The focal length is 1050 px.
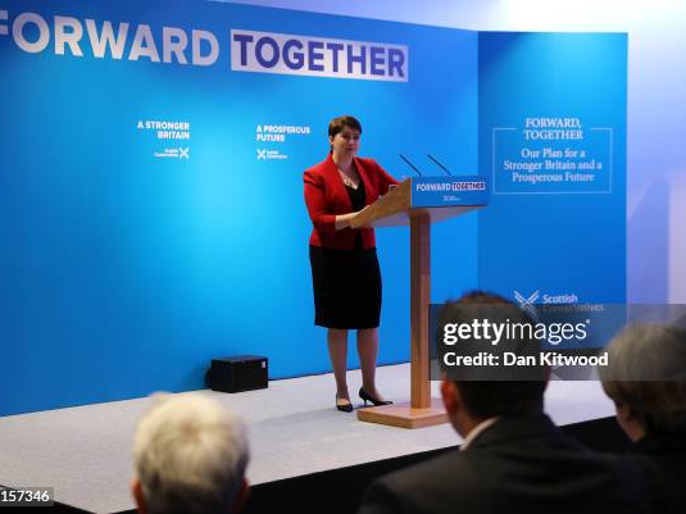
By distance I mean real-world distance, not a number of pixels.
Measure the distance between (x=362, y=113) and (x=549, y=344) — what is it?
6.72 ft

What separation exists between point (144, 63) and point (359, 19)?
1603 millimetres

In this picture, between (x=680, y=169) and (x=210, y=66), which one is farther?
(x=680, y=169)

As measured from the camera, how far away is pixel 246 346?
22.0 ft

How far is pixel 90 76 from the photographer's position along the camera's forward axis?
597cm

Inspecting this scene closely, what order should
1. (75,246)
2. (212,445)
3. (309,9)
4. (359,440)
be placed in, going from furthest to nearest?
(309,9) → (75,246) → (359,440) → (212,445)

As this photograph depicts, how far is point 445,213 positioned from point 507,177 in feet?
8.03

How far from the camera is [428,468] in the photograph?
163cm

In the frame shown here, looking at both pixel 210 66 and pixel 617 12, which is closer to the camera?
pixel 210 66

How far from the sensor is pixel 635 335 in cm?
204

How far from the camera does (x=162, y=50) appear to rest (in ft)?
20.5

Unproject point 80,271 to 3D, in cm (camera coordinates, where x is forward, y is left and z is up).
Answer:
(598, 149, -8)

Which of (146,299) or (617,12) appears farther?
(617,12)

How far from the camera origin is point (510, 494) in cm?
162

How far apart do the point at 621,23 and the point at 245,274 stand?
3822mm

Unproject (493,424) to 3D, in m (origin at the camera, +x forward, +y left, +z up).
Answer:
(1.72, -0.25, -0.28)

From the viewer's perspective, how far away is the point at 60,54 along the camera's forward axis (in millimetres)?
5863

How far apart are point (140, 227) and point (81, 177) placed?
47cm

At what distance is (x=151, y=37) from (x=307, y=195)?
152 cm

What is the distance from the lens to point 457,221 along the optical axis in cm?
753

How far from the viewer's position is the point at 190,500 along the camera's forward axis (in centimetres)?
157

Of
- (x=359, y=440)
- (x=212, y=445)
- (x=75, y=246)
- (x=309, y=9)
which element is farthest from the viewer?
(x=309, y=9)

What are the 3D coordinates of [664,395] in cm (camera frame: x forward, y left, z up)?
(196, -60, -26)
